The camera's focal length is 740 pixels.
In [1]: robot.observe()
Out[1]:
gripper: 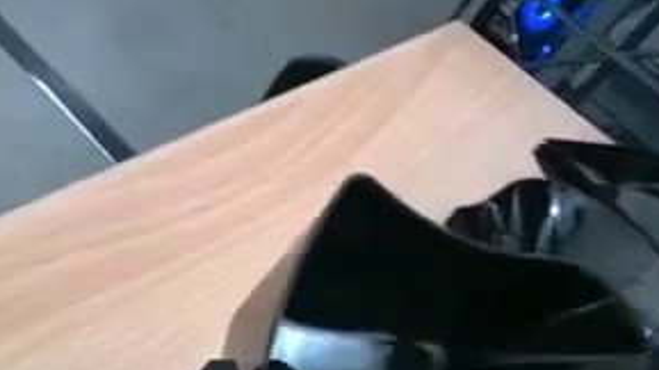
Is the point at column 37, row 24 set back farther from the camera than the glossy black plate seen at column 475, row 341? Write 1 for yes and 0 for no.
1

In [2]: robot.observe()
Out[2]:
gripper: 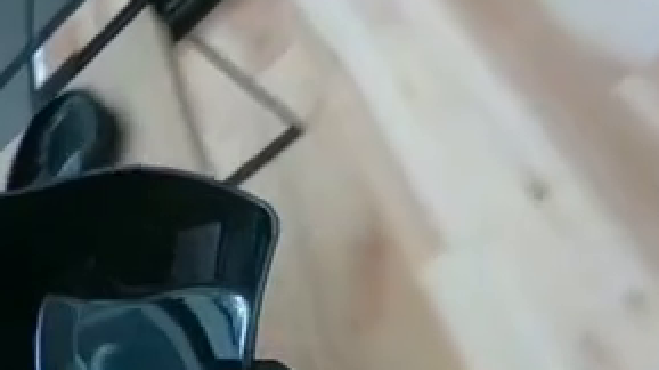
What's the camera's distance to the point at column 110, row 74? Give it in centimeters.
Its depth is about 39.9 cm.

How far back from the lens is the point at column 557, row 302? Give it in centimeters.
About 36.9 cm from the camera.

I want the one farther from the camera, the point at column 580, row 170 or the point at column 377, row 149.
The point at column 377, row 149 is deeper.

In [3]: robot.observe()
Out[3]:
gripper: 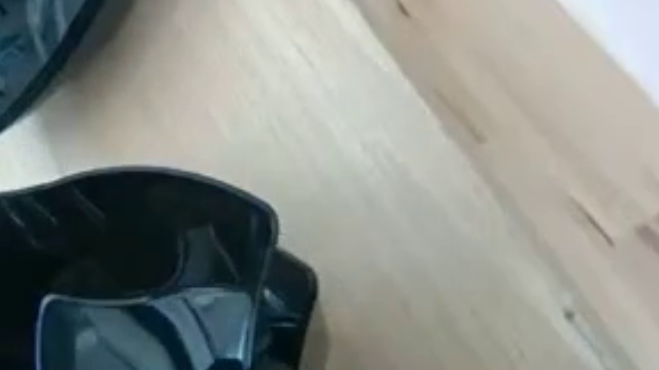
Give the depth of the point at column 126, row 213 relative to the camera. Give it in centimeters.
12.3 cm, roughly.

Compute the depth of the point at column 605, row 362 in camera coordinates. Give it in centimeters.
Its depth is about 13.5 cm.

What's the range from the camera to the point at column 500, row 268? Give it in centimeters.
Its depth is about 14.7 cm.

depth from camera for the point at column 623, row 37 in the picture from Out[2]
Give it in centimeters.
It's roughly 41.6 cm from the lens.

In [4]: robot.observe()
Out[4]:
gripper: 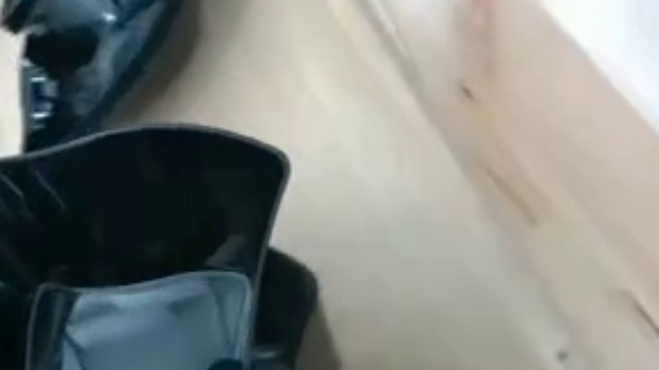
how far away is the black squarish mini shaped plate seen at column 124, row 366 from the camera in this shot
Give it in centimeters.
12.8 cm from the camera.

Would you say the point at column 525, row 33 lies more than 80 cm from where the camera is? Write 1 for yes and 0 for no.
0

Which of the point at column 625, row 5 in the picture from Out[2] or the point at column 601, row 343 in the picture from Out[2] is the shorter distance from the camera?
The point at column 601, row 343 in the picture from Out[2] is closer to the camera.

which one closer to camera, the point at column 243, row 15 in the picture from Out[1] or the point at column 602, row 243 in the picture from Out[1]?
the point at column 602, row 243 in the picture from Out[1]

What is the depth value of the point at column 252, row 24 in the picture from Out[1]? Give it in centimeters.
Roughly 224.7 cm from the viewpoint.

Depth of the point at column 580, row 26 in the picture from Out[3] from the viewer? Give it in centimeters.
Looks like 30.4 cm.

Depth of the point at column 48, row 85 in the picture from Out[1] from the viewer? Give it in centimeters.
163.3 cm.

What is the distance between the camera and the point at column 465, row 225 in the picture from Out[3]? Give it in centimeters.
Close to 15.3 cm.

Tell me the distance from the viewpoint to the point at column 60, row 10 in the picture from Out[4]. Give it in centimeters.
About 25.7 cm.

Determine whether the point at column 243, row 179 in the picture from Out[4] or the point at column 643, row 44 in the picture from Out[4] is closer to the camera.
The point at column 243, row 179 in the picture from Out[4], by the look of it.

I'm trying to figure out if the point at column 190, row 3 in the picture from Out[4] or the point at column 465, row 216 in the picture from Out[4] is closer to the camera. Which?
The point at column 465, row 216 in the picture from Out[4].

